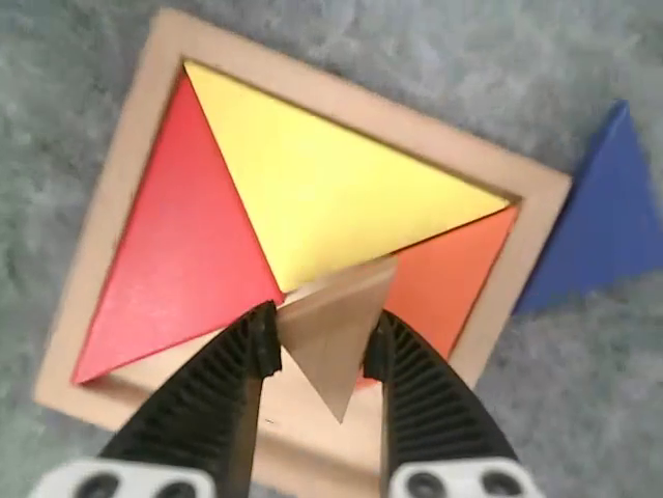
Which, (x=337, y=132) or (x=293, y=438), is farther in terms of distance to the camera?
(x=293, y=438)

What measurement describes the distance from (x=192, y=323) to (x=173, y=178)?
0.043 metres

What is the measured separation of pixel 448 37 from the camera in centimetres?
13.5

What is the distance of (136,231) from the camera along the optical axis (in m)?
0.137

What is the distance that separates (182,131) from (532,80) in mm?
101

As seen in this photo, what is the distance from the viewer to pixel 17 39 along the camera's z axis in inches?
5.30

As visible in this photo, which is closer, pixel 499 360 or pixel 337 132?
pixel 337 132

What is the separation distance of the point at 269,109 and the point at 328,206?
31 millimetres

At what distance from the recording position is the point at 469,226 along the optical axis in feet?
0.441

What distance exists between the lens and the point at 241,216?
13.5cm

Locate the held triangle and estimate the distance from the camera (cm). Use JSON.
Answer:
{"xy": [332, 338], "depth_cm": 12.3}

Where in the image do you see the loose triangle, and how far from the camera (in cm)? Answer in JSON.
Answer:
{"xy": [602, 229], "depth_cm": 13.6}

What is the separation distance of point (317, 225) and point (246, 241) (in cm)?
2.1

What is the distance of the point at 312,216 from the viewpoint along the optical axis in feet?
0.440

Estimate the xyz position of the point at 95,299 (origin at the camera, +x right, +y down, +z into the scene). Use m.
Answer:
(-0.069, 0.017, 0.141)

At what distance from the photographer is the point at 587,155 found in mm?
137

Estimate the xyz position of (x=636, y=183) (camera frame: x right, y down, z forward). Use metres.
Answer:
(0.088, -0.017, 0.134)

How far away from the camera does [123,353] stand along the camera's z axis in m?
0.142
